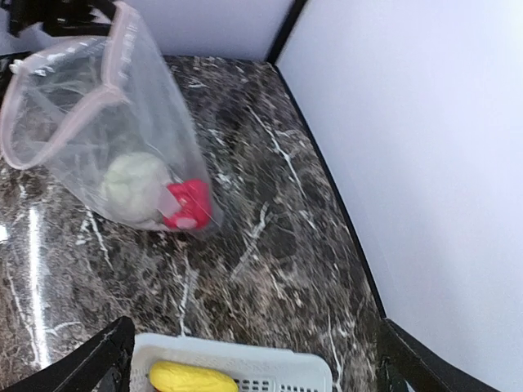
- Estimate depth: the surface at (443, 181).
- Approximately 0.396 meters.
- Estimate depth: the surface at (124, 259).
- Approximately 0.391 meters.
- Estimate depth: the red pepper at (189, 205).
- Approximately 0.355 meters.
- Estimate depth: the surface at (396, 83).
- Approximately 0.456 meters.
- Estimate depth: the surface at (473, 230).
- Approximately 0.348 meters.
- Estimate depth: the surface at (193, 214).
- Approximately 0.363 meters.
